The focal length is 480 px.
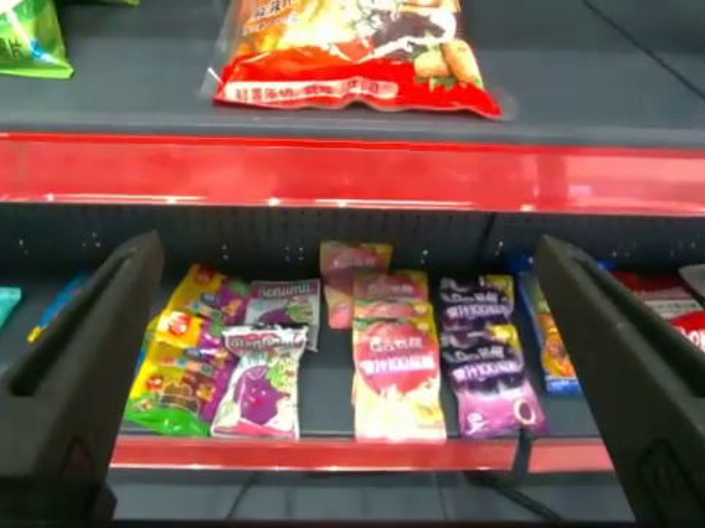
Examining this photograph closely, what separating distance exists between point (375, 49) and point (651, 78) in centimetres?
22.5

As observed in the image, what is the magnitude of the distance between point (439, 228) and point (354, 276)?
0.480ft

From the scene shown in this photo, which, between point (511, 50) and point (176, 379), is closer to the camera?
point (511, 50)

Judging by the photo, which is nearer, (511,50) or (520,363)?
(511,50)

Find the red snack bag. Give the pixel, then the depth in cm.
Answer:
(351, 66), 29.4 cm

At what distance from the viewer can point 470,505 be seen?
91.7cm

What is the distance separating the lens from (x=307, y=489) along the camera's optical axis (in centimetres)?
88.8

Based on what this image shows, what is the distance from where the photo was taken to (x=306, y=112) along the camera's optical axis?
11.69 inches

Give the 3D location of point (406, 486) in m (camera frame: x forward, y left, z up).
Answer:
(0.922, -0.099, -0.421)

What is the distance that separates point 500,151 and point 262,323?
452 mm

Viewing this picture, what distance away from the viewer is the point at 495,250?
76.1 cm

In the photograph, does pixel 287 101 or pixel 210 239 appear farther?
pixel 210 239

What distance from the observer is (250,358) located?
60.4 centimetres

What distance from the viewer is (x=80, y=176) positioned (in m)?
0.273

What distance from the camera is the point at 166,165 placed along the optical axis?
274 mm

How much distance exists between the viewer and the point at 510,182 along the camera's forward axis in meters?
0.301

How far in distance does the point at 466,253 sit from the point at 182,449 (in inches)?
19.39

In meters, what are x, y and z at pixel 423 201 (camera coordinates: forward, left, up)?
(0.301, -0.042, 0.037)
